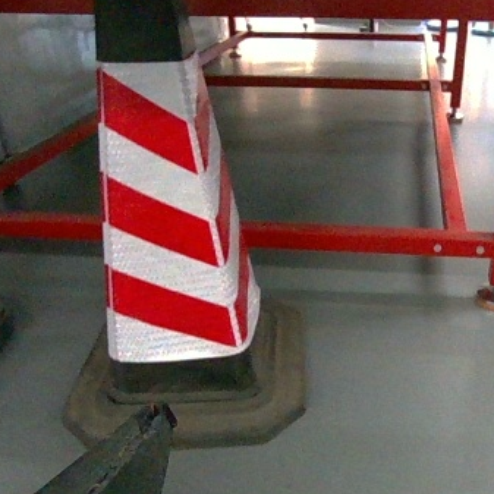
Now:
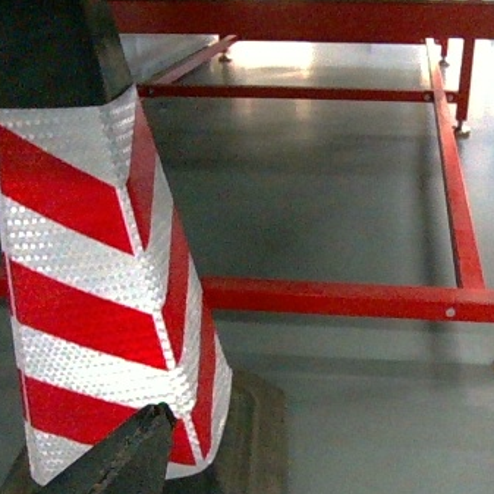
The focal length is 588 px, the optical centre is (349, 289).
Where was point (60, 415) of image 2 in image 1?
[136, 302]
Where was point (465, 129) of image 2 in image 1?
[459, 116]
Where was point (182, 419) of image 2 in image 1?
[228, 308]
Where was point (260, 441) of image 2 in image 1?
[283, 345]
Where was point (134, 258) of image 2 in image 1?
[197, 176]
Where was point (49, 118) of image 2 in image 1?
[142, 69]
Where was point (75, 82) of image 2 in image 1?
[162, 44]
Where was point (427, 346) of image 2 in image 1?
[419, 283]
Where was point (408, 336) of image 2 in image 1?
[403, 275]
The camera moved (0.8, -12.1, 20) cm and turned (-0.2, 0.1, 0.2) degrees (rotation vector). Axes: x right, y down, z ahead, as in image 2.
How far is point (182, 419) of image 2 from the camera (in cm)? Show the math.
Same point in image 1: (228, 308)
Lens distortion: small
Without the rotation = (228, 308) rotated by (0.2, -0.1, -0.2) degrees = (227, 306)
Parallax in y = 306 − 419 = -113 px
Pixels from centre = 306 − 289 = 17 px
Depth = (focal length × move down − pixels from centre × move ahead) ÷ parallax = (588 × (-12.1) − 17 × 20) ÷ (-113) = (-7114.8 − 340) ÷ (-113) = -7454.8 ÷ (-113) = 66.0 cm
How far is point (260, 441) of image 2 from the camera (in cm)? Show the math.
Same point in image 1: (283, 345)
Lens distortion: small
Without the rotation = (283, 345) rotated by (0.2, -0.1, -0.2) degrees = (282, 343)
Parallax in y = 343 − 441 = -98 px
Pixels from centre = 343 − 289 = 54 px
Depth = (focal length × move down − pixels from centre × move ahead) ÷ parallax = (588 × (-12.1) − 54 × 20) ÷ (-98) = (-7114.8 − 1080) ÷ (-98) = -8194.8 ÷ (-98) = 83.6 cm
